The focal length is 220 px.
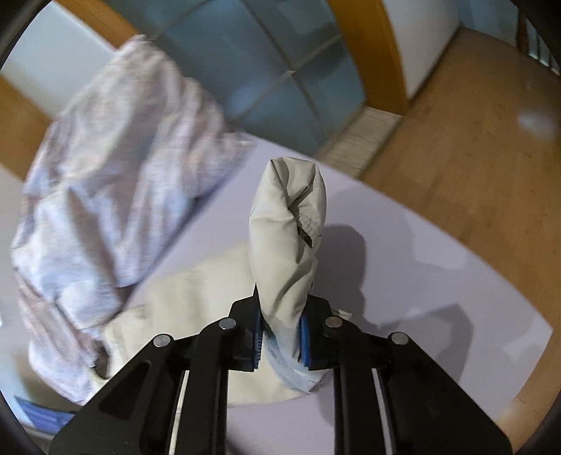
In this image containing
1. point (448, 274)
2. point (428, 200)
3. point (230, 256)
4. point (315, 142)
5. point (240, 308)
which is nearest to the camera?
point (240, 308)

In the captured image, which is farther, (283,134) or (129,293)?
(283,134)

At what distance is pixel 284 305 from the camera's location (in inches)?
3.54

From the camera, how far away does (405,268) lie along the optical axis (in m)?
0.176

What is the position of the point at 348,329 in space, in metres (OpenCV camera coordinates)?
(0.026, 0.039, 0.073)

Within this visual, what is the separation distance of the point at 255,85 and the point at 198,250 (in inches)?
31.90

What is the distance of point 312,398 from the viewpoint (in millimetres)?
145

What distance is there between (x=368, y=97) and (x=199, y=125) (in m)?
1.271

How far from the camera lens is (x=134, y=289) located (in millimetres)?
335

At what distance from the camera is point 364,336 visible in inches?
2.65

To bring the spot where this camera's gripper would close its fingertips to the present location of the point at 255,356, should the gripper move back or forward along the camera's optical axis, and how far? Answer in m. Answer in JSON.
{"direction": "back", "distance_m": 0.063}

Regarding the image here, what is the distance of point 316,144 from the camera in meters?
1.169

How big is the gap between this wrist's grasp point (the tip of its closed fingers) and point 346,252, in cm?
10.6

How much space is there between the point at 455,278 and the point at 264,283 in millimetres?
181

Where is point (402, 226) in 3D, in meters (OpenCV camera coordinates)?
(0.126, 0.000, 0.197)

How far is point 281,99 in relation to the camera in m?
0.893

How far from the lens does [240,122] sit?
85.7cm

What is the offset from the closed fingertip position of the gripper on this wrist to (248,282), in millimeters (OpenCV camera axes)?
(-35, 25, 99)

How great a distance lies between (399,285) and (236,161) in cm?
31.1

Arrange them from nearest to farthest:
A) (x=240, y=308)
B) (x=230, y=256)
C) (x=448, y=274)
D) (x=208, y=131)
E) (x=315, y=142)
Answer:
(x=240, y=308)
(x=448, y=274)
(x=230, y=256)
(x=208, y=131)
(x=315, y=142)

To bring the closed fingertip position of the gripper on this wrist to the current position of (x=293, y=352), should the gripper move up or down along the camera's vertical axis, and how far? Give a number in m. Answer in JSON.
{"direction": "down", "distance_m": 0.022}

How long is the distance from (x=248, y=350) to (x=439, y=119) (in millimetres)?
1464

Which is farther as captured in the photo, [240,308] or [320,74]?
[320,74]

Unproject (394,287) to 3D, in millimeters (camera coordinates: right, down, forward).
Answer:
(105, 56, 172)

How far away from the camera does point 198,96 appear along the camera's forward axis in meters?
0.322

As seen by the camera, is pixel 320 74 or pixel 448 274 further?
pixel 320 74

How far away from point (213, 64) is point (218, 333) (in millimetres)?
911
